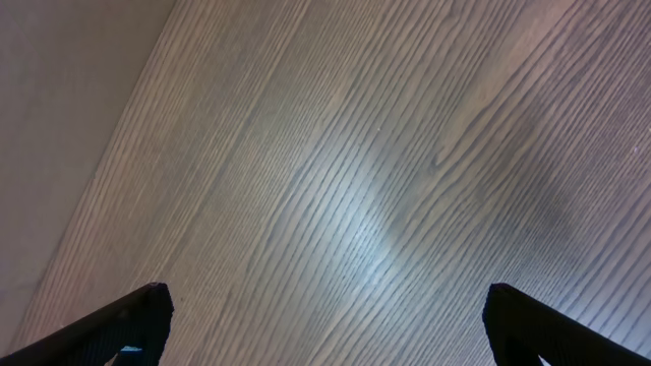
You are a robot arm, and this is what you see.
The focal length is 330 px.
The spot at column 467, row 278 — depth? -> 0.319 m
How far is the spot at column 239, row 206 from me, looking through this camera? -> 0.386 m
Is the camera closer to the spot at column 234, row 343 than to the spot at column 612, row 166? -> nope
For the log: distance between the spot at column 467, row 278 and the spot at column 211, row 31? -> 0.400 m
